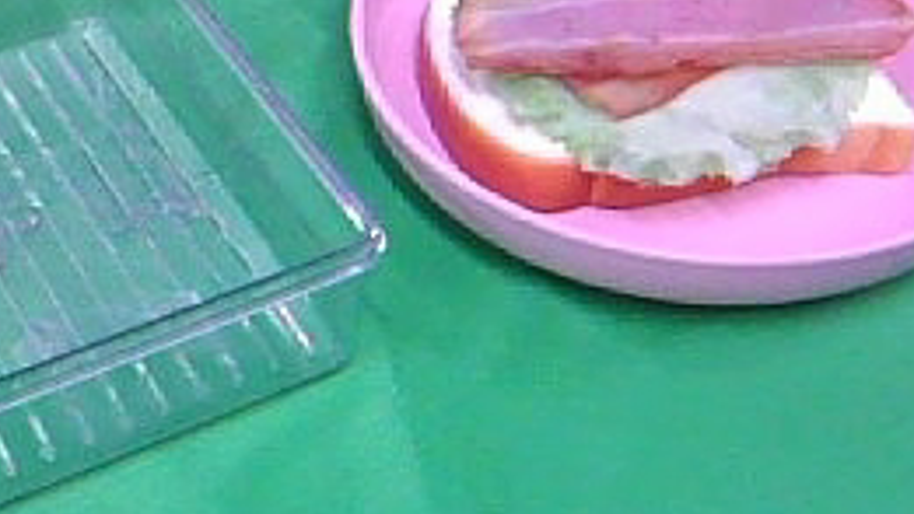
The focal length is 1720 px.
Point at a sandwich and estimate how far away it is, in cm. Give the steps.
Location: (653, 61)
Edge pixels: (421, 77), (906, 43)
Size in the image = √((906 − 421)² + (77 − 43)²) = 486 px
Actual size ≈ 14.3 cm
Distance from the camera = focal length × actual size / size in the image = 1720 × 14.3 / 486 = 50.6 cm
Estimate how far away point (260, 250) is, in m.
0.499
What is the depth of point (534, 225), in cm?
47.5
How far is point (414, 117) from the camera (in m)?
0.522
